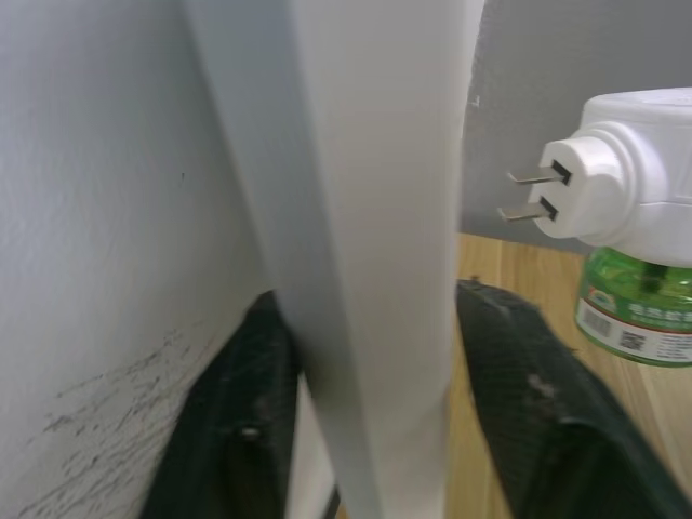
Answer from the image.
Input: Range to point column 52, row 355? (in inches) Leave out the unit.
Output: 2.7
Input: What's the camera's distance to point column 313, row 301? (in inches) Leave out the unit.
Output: 2.7
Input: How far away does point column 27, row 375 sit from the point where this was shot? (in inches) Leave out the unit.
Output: 2.6
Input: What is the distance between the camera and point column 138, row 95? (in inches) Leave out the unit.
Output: 2.6
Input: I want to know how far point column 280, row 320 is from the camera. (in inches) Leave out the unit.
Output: 3.0
